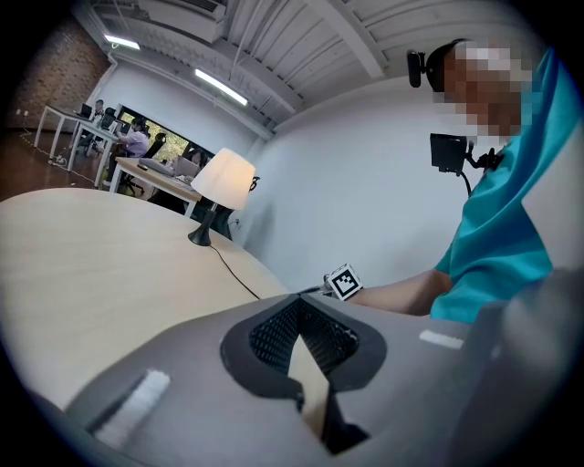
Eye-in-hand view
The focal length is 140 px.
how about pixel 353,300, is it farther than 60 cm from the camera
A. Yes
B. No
B
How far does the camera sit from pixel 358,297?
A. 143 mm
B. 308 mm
B
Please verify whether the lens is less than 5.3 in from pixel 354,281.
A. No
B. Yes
A
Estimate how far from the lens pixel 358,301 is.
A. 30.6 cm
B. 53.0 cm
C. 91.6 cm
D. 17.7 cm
A
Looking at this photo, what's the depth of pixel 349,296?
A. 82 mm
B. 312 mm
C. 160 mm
B
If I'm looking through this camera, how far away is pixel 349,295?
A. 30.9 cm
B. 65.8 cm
A
